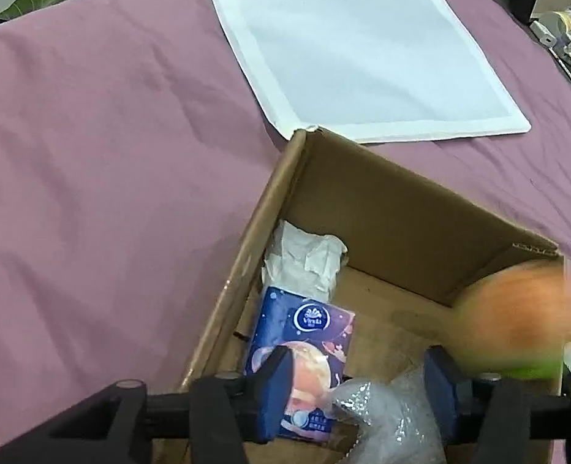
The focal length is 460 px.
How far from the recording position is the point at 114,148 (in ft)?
0.91

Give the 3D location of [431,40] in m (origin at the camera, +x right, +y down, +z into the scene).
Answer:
(0.148, -0.204, 0.434)

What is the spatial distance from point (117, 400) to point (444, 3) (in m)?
0.56

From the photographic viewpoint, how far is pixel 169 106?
0.990ft

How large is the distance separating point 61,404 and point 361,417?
150mm

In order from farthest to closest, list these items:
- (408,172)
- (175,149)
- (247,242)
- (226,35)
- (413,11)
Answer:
(413,11), (226,35), (175,149), (408,172), (247,242)

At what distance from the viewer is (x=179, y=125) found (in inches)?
11.72

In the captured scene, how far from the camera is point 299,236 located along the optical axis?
0.25 m

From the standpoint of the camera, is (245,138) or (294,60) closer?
(245,138)

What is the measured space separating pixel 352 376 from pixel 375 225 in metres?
0.08

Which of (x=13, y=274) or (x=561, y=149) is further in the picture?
(x=561, y=149)

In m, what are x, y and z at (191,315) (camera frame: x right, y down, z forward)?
(-0.052, 0.045, 0.243)

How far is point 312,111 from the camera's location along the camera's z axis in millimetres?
330

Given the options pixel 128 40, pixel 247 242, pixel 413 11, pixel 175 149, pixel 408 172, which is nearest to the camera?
pixel 247 242

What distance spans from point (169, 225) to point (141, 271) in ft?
0.11

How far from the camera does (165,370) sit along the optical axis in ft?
0.74

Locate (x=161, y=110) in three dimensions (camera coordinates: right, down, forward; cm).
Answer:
(-8.7, -8.3, 29.9)

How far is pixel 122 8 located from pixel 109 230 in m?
0.20

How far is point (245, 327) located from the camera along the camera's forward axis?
9.41 inches

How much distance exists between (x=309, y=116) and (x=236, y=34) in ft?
0.33

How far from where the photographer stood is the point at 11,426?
182mm

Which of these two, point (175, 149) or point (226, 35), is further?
point (226, 35)

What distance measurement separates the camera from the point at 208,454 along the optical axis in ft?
0.23
